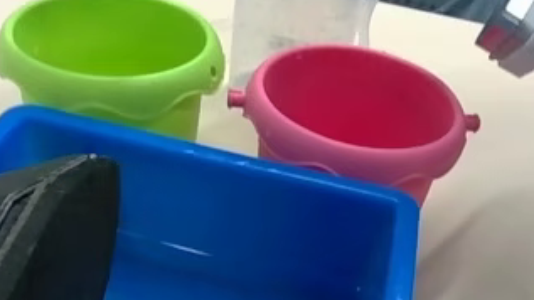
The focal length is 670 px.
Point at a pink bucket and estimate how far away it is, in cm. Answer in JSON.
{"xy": [344, 110], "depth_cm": 41.2}
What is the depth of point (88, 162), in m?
0.09
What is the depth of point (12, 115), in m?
0.31
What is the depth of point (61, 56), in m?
0.40
